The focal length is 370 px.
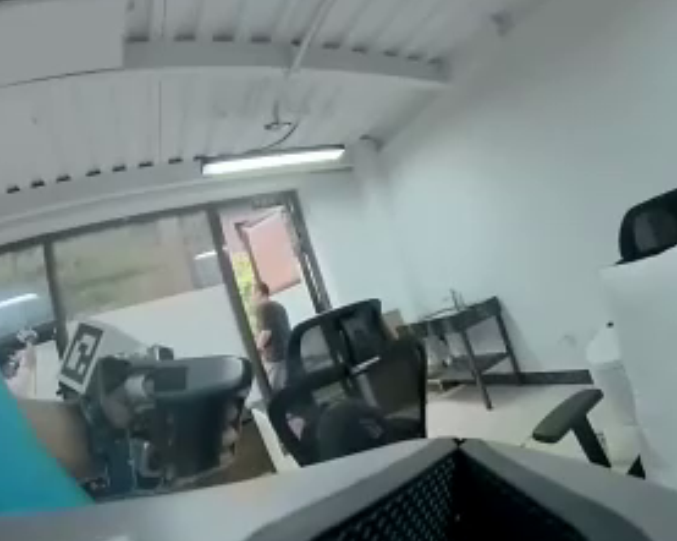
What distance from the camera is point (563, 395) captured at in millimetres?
2288

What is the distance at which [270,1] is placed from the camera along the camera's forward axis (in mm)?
1923

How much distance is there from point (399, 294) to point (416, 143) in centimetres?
165.2

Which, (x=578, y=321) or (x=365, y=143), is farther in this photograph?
(x=365, y=143)

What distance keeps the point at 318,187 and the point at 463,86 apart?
77.27 inches

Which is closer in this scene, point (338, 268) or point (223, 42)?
point (223, 42)

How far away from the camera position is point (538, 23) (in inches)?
79.02

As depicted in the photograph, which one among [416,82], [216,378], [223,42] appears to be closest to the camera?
[216,378]

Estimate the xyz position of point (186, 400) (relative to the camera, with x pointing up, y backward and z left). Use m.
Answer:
(-0.094, -0.277, 0.116)

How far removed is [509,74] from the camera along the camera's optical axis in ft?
7.654

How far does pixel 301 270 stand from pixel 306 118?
1579mm

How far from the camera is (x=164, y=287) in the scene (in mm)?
3655

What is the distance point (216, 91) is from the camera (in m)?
2.651

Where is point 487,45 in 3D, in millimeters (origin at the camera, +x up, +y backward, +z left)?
(1784, -2450, -1050)

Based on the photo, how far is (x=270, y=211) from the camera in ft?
13.490

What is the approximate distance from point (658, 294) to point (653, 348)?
4.81 inches

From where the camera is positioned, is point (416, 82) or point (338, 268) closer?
point (416, 82)

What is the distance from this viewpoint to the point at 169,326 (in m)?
3.607

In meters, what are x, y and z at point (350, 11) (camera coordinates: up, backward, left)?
(1.631, -2.118, 0.017)

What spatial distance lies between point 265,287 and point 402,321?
148.1 cm

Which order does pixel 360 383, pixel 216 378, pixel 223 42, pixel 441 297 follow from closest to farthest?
pixel 216 378, pixel 360 383, pixel 223 42, pixel 441 297

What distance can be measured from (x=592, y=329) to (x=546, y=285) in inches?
19.13

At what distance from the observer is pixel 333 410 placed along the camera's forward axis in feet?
3.100
